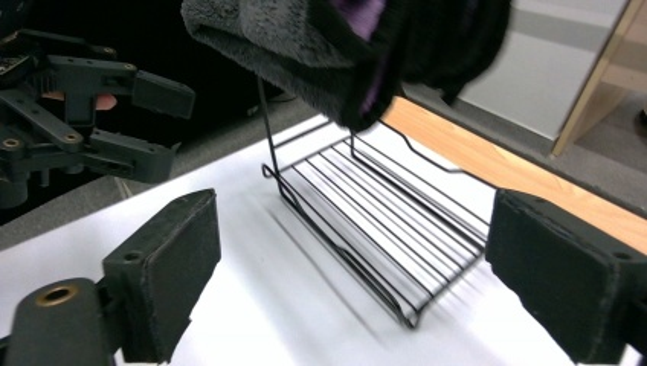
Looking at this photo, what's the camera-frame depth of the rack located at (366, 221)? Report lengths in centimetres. 33.9 centimetres
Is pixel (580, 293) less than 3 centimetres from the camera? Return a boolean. False
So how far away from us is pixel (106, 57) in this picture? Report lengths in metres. 0.239 metres
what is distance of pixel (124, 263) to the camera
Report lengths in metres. 0.061 metres
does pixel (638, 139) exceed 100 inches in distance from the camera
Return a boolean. False
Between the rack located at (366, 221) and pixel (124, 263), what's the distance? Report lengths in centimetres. 29.1 centimetres
